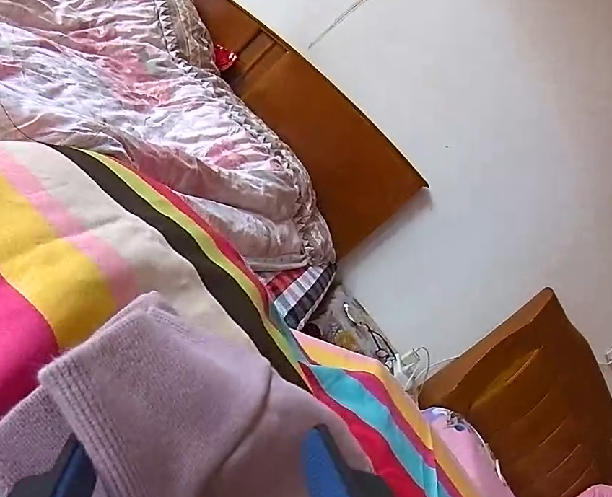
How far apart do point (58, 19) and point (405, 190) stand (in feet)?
4.12

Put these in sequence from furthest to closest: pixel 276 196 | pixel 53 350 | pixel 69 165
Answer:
pixel 276 196, pixel 69 165, pixel 53 350

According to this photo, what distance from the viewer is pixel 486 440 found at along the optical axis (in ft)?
5.06

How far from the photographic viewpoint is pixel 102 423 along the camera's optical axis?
0.365 ft

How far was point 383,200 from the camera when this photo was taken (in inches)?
63.31

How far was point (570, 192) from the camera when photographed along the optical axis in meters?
1.55

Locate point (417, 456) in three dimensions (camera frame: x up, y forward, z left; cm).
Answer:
(-23.6, 47.7, -14.3)

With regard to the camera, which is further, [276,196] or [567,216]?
[567,216]

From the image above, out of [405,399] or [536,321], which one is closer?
[405,399]

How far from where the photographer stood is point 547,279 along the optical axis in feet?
5.29

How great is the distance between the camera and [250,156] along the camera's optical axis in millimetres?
1252

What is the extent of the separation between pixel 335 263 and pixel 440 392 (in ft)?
2.08

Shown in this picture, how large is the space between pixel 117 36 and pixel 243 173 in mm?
607

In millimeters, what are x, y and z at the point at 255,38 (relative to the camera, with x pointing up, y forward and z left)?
(801, 1556, 147)

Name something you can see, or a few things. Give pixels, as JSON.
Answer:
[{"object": "soft lilac knit pants", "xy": [205, 429]}]

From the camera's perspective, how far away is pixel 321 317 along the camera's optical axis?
1.30 m

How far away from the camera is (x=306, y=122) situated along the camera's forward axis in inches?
62.38

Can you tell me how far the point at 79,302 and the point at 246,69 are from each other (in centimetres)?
157.7
